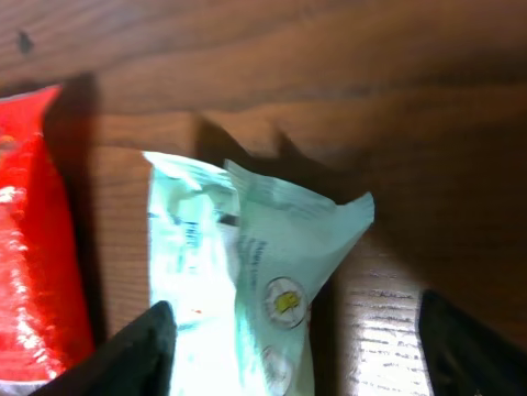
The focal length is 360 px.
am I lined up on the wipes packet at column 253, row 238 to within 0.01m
No
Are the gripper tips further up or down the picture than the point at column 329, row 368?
Up
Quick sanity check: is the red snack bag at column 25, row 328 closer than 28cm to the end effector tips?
Yes
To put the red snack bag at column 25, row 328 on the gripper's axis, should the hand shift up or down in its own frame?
down
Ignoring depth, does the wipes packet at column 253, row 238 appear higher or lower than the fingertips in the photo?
Higher
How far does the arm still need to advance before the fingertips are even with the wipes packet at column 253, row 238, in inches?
0.4
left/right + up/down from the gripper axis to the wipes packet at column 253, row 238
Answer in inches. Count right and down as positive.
(-0.4, -0.8)
